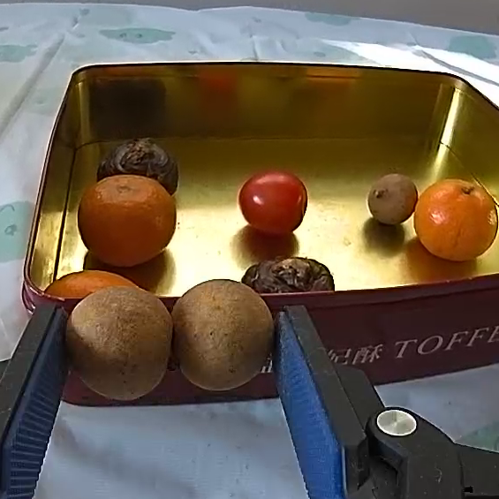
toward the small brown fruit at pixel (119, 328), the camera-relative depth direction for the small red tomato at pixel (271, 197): closer
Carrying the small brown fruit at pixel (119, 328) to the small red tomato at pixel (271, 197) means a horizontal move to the right in the frame.
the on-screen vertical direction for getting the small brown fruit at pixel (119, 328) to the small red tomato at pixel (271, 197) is up
